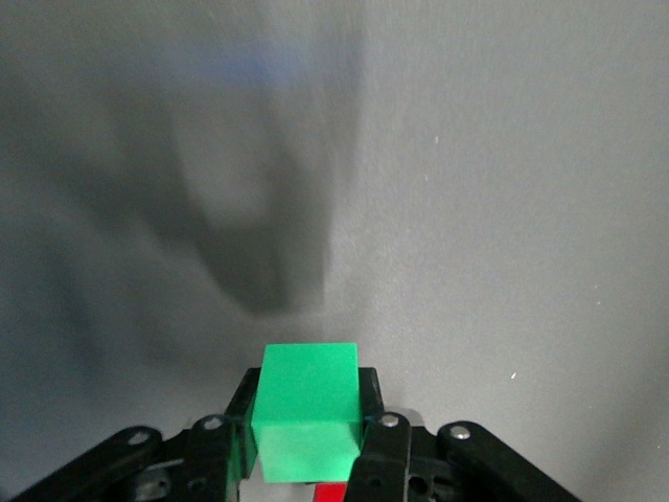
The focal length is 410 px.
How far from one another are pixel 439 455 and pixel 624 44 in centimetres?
16.5

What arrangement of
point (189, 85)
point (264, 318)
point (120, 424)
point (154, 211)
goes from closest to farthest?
1. point (189, 85)
2. point (154, 211)
3. point (264, 318)
4. point (120, 424)

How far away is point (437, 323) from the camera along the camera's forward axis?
0.216m

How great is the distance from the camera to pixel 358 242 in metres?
0.184

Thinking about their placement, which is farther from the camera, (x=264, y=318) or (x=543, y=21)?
(x=264, y=318)

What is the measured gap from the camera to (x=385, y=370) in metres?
0.228

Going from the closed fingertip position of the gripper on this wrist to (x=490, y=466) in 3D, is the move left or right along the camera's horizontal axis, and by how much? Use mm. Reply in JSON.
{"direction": "right", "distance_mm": 47}

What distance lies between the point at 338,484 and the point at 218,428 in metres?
0.144

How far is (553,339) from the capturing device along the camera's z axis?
0.233 meters

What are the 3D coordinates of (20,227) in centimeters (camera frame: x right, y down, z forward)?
(-12.7, -1.1, 16.1)

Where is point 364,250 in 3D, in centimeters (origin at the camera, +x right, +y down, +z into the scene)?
(1.2, -0.2, 18.7)

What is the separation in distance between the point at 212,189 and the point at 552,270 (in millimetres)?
170

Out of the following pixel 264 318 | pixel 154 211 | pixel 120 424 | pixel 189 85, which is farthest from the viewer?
pixel 120 424

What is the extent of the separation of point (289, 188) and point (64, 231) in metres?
0.093

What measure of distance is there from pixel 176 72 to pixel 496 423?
26.9cm

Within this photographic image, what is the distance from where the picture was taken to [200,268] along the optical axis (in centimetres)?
18.1

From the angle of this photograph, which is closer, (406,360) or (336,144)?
(336,144)

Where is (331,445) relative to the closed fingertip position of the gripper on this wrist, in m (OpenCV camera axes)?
(0.008, -0.003, -0.038)

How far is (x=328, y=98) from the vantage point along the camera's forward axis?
0.151m

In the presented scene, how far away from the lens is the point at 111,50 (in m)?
0.135

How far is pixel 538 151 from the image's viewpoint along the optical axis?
0.567ft

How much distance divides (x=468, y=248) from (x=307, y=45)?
11.4cm

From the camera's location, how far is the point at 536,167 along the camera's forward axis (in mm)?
177

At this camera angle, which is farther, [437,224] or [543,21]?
[437,224]

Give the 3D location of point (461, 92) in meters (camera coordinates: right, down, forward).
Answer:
(0.048, -0.063, 0.156)

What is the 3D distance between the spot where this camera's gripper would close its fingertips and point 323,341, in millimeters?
51

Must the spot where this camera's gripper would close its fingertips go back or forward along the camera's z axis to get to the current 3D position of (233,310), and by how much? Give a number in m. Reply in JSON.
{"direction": "forward", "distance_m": 0.031}
